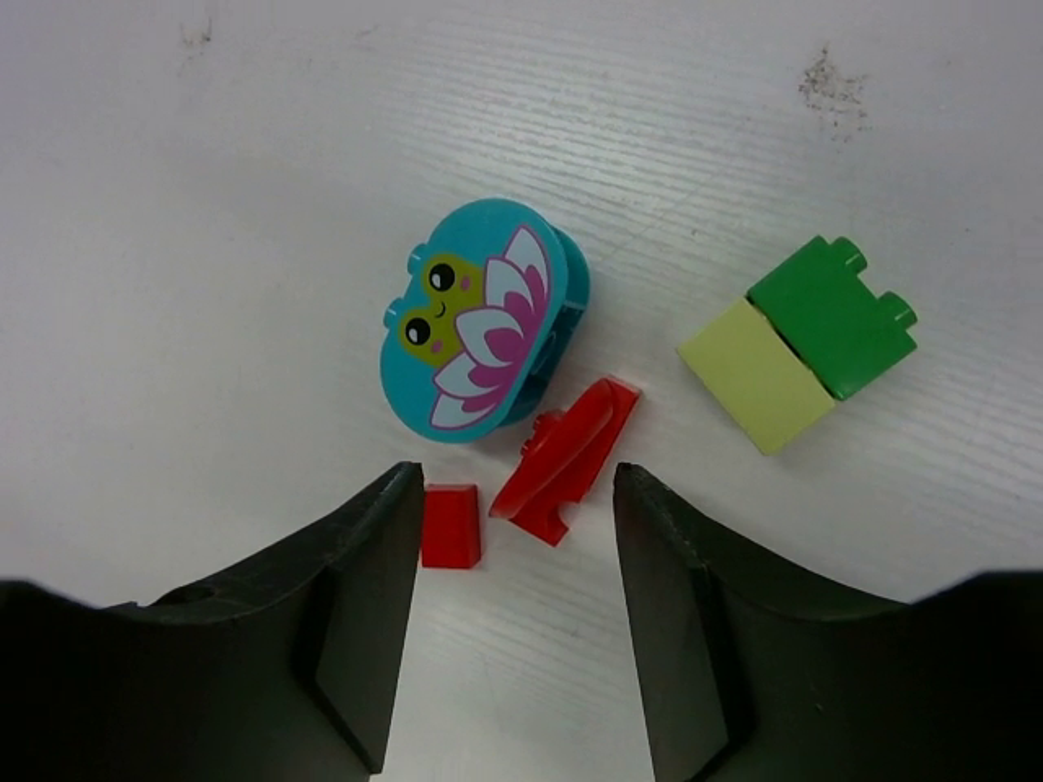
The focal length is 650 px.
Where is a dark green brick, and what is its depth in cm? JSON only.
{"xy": [831, 315], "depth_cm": 13.6}
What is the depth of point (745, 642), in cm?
6.2
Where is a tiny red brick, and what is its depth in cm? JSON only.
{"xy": [452, 525], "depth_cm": 19.0}
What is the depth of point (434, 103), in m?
0.189
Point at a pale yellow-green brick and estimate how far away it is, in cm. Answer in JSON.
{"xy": [753, 380], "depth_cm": 14.2}
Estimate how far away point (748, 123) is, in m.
0.166
